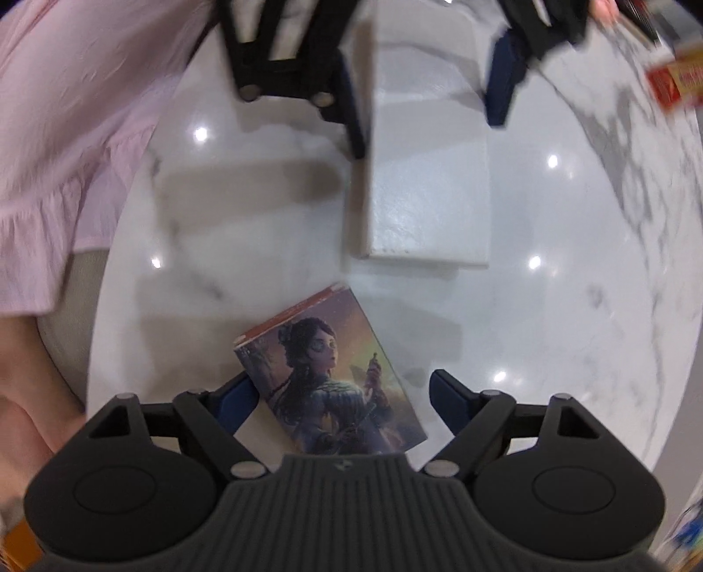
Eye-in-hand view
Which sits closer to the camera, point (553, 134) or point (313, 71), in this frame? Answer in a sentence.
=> Of point (553, 134) and point (313, 71), the lower depth value goes to point (313, 71).
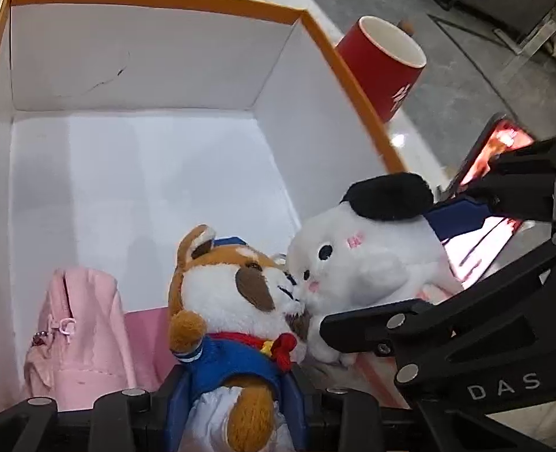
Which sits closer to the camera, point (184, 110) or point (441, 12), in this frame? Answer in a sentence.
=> Of point (184, 110) and point (441, 12), the lower depth value goes to point (184, 110).
